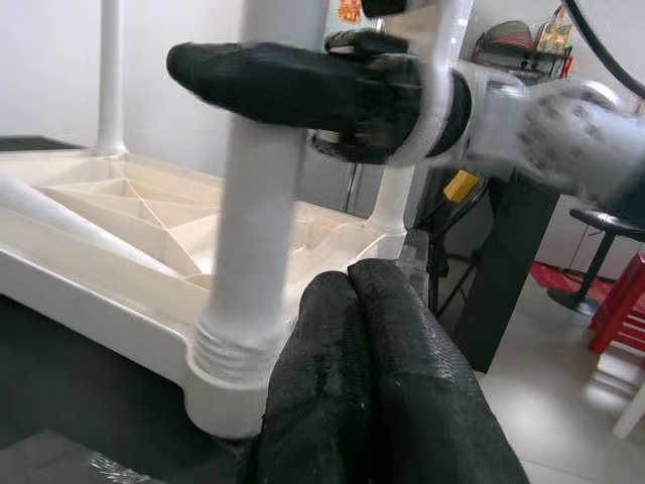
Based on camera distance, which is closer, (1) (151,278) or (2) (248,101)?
(2) (248,101)

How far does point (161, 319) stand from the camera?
25.4 centimetres

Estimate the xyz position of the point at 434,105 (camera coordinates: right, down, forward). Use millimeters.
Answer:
(55, -69, 205)

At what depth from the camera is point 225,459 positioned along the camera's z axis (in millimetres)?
220

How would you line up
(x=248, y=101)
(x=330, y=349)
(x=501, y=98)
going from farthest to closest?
(x=501, y=98) > (x=248, y=101) > (x=330, y=349)

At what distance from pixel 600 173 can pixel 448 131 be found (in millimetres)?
90

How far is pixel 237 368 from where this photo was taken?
0.227m

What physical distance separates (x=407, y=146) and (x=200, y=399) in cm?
18.1

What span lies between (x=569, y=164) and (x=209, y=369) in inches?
9.33

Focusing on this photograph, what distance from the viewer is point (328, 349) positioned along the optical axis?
0.212ft

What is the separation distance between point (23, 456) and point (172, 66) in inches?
7.65

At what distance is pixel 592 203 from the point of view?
246 mm

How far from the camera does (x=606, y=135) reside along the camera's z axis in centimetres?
22.3

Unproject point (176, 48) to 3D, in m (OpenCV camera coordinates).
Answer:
(-0.059, -0.077, 0.161)

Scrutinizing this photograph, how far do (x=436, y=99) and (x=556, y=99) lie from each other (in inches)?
3.21

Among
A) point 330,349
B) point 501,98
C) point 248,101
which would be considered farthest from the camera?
point 501,98

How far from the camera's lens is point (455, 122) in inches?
8.84

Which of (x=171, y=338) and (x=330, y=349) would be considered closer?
(x=330, y=349)

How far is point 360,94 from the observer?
18.6cm

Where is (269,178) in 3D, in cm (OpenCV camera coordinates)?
(-2.8, -3.2, 20.3)

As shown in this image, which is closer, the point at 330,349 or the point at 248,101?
the point at 330,349

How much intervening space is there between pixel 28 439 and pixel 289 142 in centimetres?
19.7

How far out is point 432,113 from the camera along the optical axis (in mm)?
206
